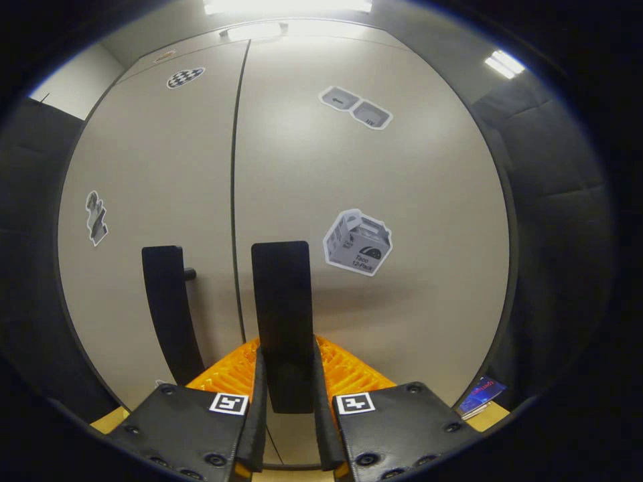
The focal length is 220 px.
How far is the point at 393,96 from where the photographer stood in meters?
0.152

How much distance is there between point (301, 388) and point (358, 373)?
40mm

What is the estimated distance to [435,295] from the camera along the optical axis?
0.487ft

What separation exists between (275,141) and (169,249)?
0.110 metres

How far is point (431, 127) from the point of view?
6.09 inches

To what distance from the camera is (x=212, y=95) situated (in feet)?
0.450

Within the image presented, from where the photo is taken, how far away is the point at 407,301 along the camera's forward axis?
0.145 m

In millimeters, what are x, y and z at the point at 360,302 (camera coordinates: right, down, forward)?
(28, 48, 141)

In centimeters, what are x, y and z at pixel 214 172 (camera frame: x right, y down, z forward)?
(-7.6, -5.8, 13.5)

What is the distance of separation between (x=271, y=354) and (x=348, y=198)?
4.66 inches

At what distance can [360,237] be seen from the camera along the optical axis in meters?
0.141

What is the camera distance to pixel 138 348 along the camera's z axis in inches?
4.95

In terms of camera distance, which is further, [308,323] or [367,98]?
[367,98]

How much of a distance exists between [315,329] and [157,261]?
11.1cm

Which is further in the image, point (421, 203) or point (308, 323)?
point (421, 203)

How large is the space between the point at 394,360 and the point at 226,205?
7.34 inches

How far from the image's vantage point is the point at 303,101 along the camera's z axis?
144mm

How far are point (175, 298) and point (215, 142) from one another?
131mm

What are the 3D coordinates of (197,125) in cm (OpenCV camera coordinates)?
(-9.9, -11.3, 13.5)

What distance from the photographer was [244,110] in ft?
0.455
